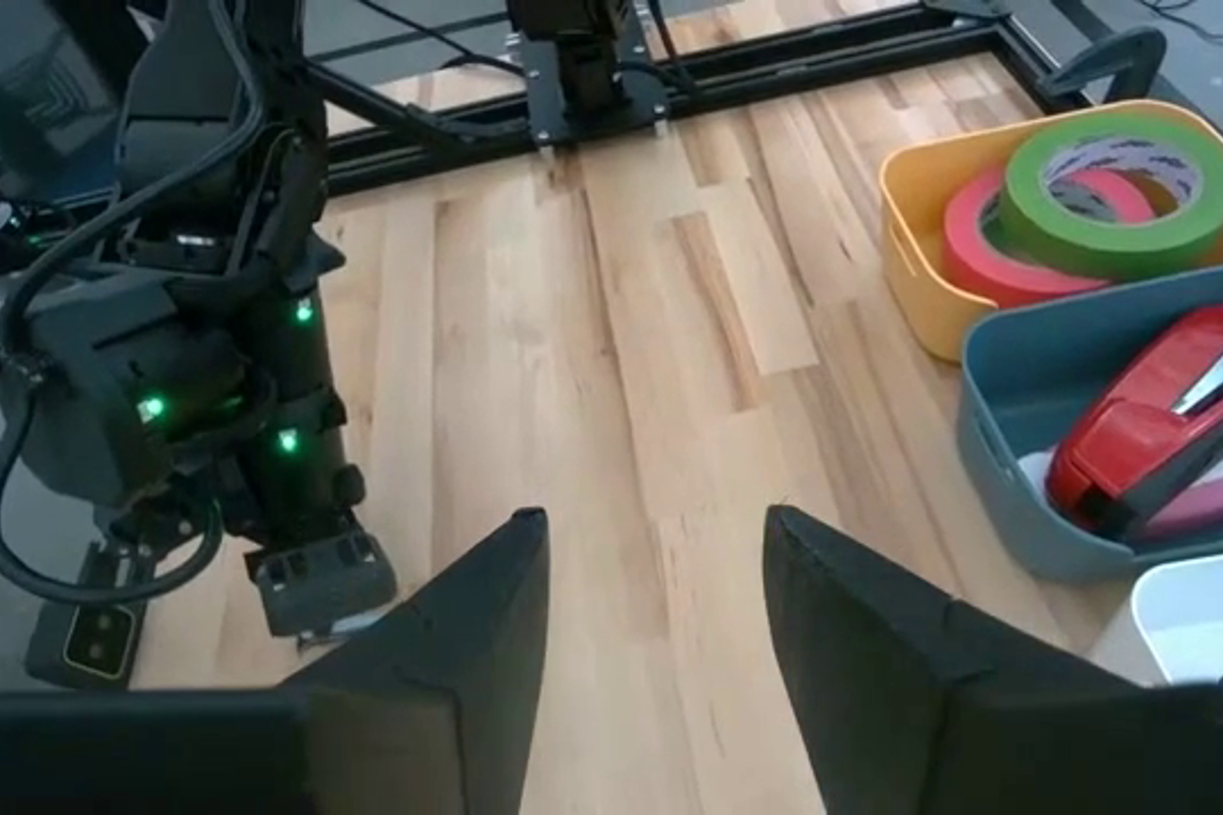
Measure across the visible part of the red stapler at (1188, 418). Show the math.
True size ~ 6.0 cm
Edge pixels: (1137, 360), (1222, 456)
Size in pixels = sqrt((1222 - 1137)**2 + (456 - 360)**2) = 128 px
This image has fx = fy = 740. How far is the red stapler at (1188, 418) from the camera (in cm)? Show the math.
Depth = focal length * true size / size in pixels = 740 * 6.0 / 128 = 34.7 cm
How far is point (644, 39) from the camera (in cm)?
68.3
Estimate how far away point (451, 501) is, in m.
0.487
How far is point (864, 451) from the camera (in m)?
0.458
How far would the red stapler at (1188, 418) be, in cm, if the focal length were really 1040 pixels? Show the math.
Depth = focal length * true size / size in pixels = 1040 * 6.0 / 128 = 48.8 cm
